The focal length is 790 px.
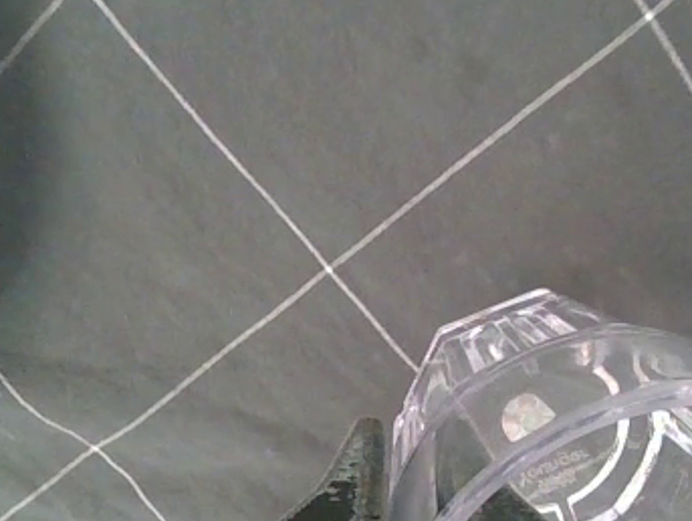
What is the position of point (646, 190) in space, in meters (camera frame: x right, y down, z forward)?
(0.071, -0.017, 0.184)

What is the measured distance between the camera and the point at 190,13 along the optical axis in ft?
0.630

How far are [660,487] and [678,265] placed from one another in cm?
5.5

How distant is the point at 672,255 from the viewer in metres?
0.187

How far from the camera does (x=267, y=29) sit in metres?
0.190

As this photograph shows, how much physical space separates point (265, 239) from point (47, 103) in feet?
0.203

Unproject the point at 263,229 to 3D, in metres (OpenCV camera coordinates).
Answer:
(-0.021, -0.007, 0.207)

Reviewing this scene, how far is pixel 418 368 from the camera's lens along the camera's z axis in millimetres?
212

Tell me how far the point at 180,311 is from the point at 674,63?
0.139m

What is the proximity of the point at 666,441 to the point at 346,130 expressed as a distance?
105mm

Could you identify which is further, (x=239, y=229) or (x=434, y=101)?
(x=239, y=229)

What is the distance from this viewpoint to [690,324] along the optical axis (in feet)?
0.629

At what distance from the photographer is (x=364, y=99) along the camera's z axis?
19.0cm

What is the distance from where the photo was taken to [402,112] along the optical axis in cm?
19.0

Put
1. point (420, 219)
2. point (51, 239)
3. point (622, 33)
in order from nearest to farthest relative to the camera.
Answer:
point (622, 33)
point (420, 219)
point (51, 239)

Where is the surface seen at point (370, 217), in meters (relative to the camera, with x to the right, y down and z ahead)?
(0.006, -0.010, 0.200)

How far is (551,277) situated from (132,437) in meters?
0.132

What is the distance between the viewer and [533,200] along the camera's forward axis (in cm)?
19.0

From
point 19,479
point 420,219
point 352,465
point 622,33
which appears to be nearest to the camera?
point 352,465

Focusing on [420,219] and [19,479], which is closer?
[420,219]

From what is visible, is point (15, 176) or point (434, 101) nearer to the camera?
point (434, 101)

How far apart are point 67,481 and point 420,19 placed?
17.5cm

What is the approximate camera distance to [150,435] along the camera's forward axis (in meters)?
0.237
